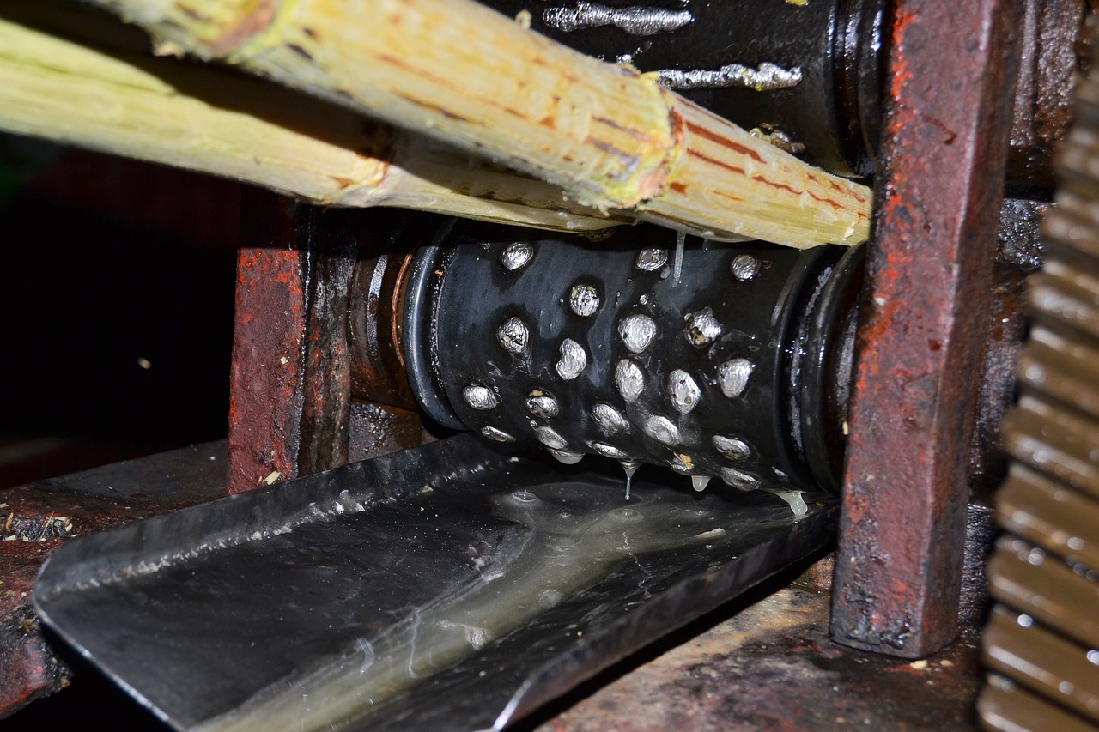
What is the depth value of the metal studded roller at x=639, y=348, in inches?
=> 27.1in
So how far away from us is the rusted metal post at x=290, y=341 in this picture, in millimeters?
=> 794mm
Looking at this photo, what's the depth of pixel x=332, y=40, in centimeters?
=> 47.7cm
